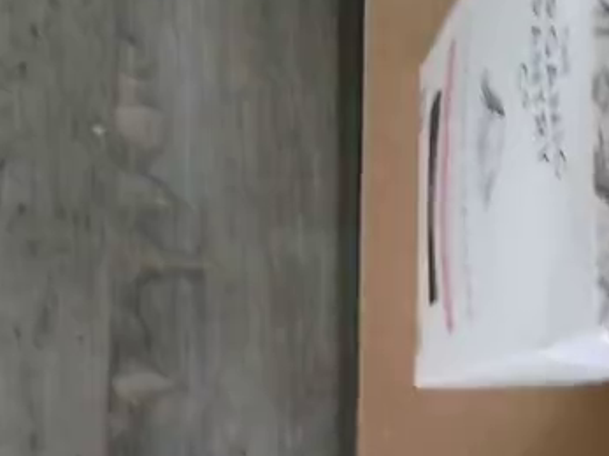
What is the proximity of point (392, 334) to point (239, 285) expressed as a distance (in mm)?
91

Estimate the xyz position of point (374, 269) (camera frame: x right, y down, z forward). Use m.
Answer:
(0.025, 0.015, 0.379)

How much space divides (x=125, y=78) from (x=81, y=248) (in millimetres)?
75

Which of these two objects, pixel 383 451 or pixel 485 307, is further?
pixel 383 451

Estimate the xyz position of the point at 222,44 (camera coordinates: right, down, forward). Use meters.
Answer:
(-0.035, -0.078, 0.463)

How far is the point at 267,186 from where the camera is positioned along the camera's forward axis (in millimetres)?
453

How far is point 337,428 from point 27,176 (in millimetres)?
164

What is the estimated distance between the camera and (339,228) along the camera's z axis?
45.1 centimetres

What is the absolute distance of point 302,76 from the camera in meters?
0.464

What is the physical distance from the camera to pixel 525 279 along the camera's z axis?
0.237 metres

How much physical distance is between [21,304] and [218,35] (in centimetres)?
14.0

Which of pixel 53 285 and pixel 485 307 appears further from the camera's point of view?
pixel 53 285

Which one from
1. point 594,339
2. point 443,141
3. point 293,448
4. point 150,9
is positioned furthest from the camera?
point 150,9

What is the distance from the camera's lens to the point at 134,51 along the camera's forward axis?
1.504ft

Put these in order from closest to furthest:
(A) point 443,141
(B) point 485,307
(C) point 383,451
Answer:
(B) point 485,307 < (A) point 443,141 < (C) point 383,451

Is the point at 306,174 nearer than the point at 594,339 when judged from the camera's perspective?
No

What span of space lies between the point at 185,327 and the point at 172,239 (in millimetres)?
37

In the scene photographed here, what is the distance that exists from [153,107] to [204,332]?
0.319 feet

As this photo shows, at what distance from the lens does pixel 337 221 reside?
0.452m

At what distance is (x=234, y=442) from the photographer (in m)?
0.429

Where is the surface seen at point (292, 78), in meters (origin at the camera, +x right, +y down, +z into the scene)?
(-0.005, -0.064, 0.464)

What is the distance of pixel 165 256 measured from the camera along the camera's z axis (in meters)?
0.442

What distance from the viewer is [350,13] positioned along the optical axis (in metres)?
0.470
